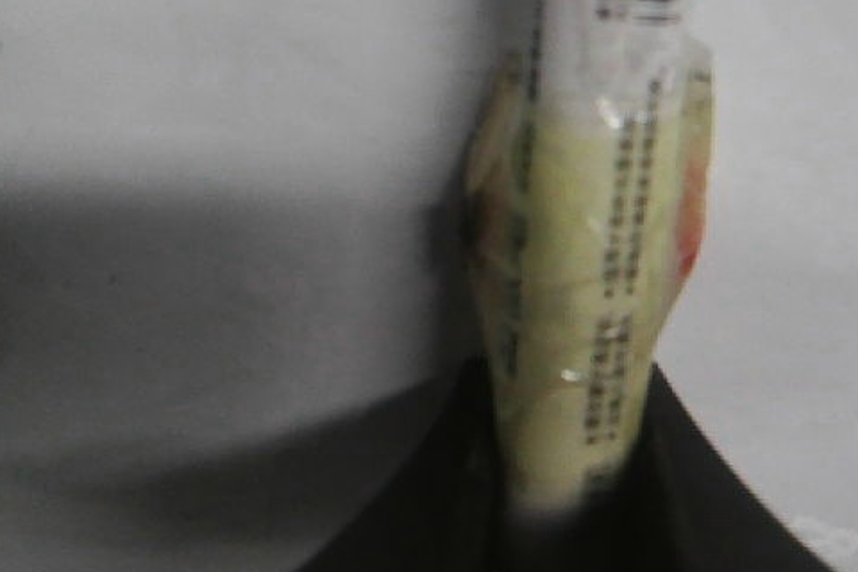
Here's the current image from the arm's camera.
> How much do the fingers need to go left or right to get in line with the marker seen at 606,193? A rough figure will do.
4 millimetres to the right
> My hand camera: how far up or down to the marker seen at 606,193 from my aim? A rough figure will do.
43 millimetres up
